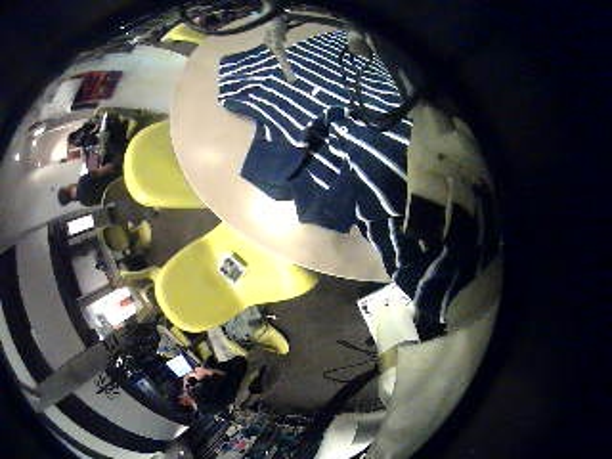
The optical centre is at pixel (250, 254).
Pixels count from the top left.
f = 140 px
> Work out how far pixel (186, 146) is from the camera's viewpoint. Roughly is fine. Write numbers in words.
Thirty centimetres
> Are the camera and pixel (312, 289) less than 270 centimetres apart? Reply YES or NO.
YES
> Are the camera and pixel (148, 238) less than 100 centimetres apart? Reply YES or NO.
NO
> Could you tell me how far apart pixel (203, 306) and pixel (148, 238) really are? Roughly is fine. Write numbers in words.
Two hundred twenty-one centimetres
